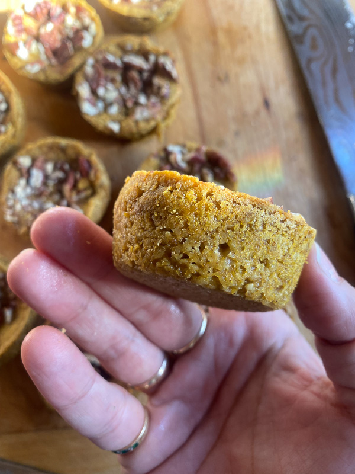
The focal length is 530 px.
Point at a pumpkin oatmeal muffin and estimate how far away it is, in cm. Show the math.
Position in the image: (209, 242)
Endpoints: (115, 215), (301, 268)
Size in the image = √((301 - 115)² + (268 - 215)²) = 193 px
Actual size ≈ 6.2 cm
Distance from the camera = focal length × actual size / size in the image = 530 × 6.2 / 193 = 17.0 cm
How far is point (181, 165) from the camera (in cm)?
27.8
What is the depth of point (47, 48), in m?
0.294
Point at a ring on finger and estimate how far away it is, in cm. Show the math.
Position in the image: (138, 438)
Endpoints: (123, 454), (148, 413)
Size in the image = √((148 - 123)² + (454 - 413)²) = 48 px
Actual size ≈ 1.9 cm
Distance from the camera = focal length × actual size / size in the image = 530 × 1.9 / 48 = 21.0 cm
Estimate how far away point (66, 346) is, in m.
0.196
